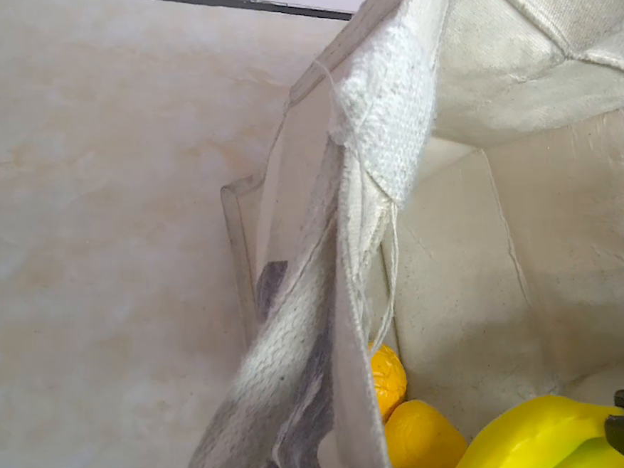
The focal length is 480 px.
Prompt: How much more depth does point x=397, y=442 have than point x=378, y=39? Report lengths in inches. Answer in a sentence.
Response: The offset in depth of point x=397, y=442 relative to point x=378, y=39 is 6.8 inches.

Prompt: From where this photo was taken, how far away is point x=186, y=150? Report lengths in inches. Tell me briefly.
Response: Along the camera's viewing axis, point x=186, y=150 is 17.6 inches out.

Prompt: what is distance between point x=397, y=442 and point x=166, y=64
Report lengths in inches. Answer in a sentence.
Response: In the real scene, point x=397, y=442 and point x=166, y=64 are separated by 15.5 inches, point to point.

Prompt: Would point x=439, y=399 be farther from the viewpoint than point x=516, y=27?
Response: yes

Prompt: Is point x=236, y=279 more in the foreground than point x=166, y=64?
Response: yes

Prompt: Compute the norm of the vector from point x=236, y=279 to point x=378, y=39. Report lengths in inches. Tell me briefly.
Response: The distance of point x=236, y=279 from point x=378, y=39 is about 11.9 inches.

